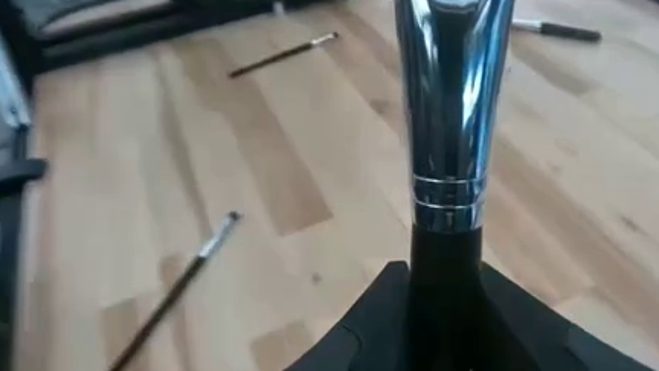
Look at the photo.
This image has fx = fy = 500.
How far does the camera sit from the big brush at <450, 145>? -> Estimated at 7.7 centimetres.
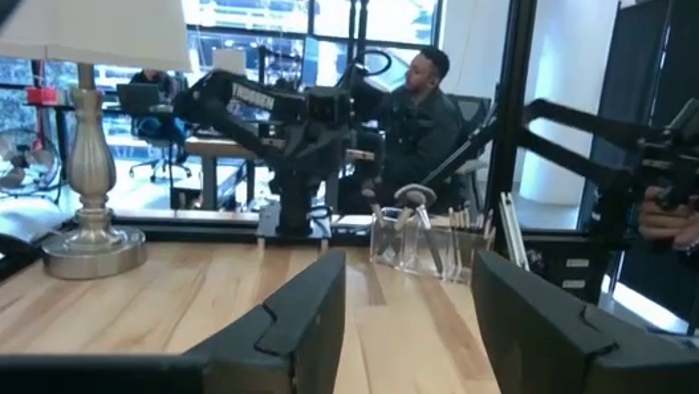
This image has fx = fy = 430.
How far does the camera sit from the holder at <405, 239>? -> Estimated at 67.2 centimetres.
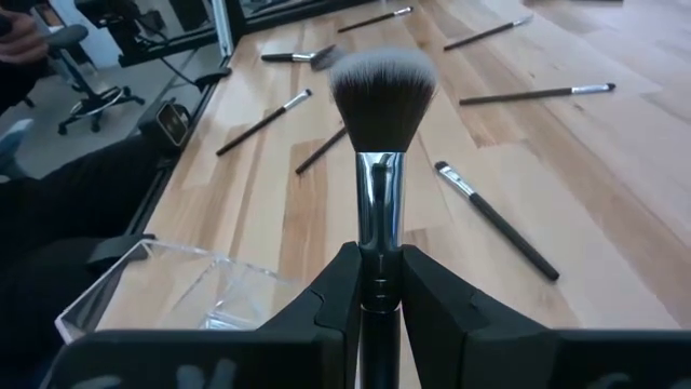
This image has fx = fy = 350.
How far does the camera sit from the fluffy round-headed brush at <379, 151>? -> Estimated at 9.3 centimetres.
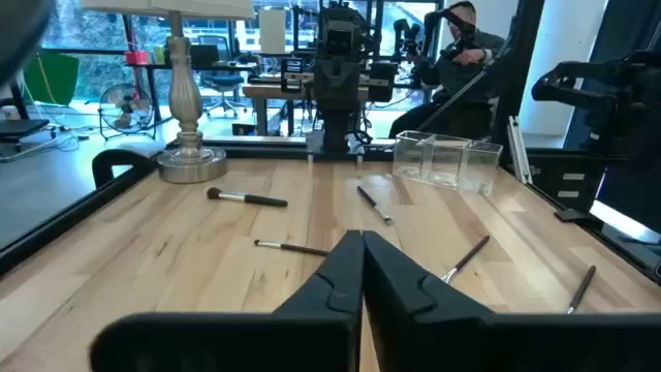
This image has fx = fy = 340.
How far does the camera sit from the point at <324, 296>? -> Estimated at 6.4 centimetres.
